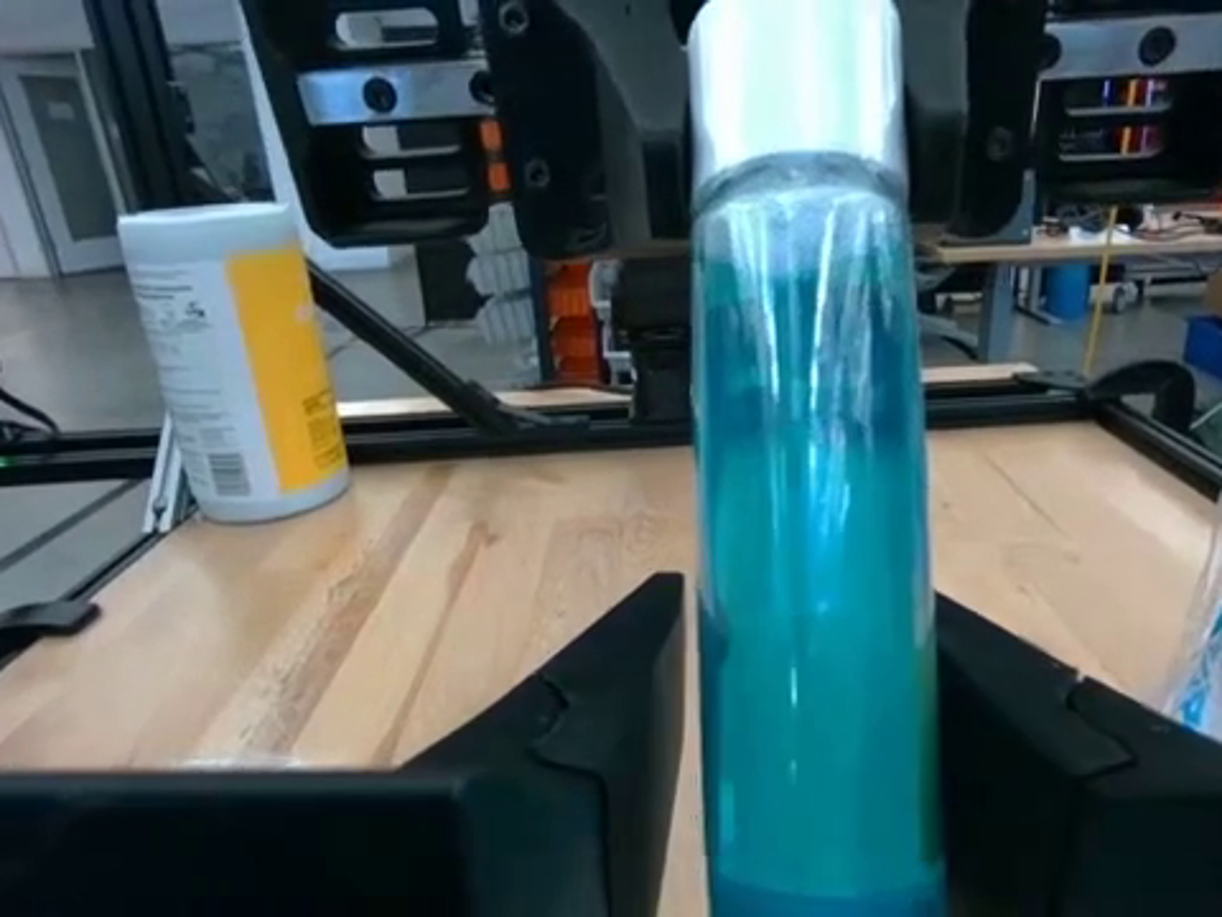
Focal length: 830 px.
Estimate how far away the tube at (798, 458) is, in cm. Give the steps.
Real span ≈ 2.2 cm
Opposite edges: (698, 463), (924, 454)
Span in the image = √((924 − 698)² + (463 − 454)²) = 226 px
Depth = focal length × real span ÷ span in the image = 830 × 2.2 ÷ 226 = 8.1 cm
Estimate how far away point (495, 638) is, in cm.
44.1
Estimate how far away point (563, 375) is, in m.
2.742
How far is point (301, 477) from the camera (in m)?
0.590
